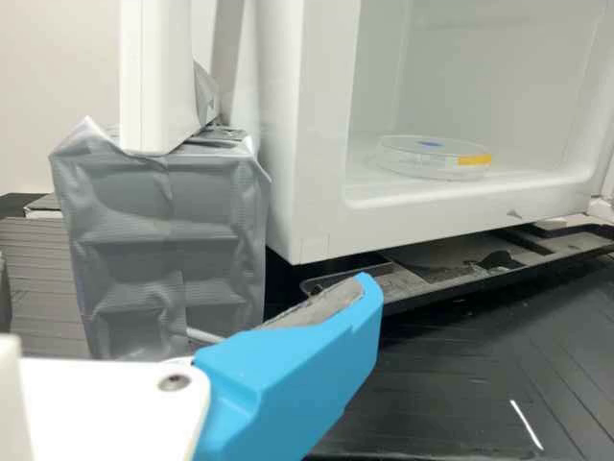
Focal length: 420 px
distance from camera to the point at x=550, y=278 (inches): 13.3
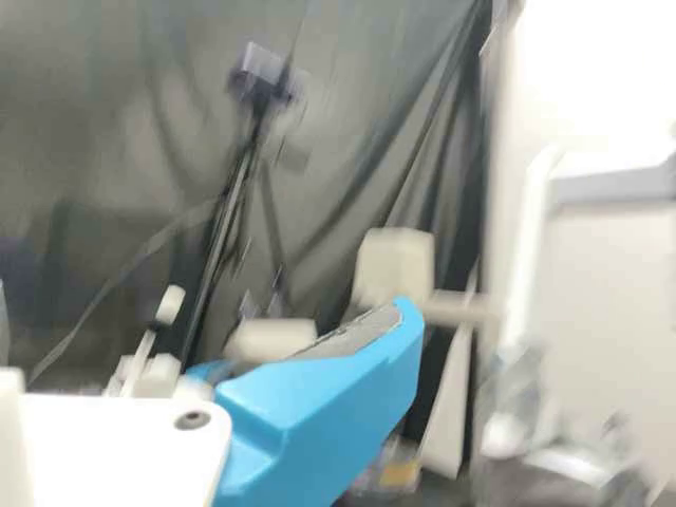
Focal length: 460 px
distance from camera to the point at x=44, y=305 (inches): 31.5
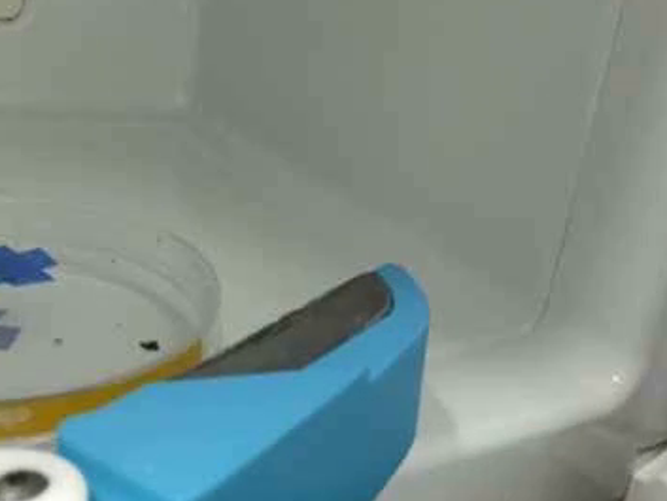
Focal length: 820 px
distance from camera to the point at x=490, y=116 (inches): 9.5
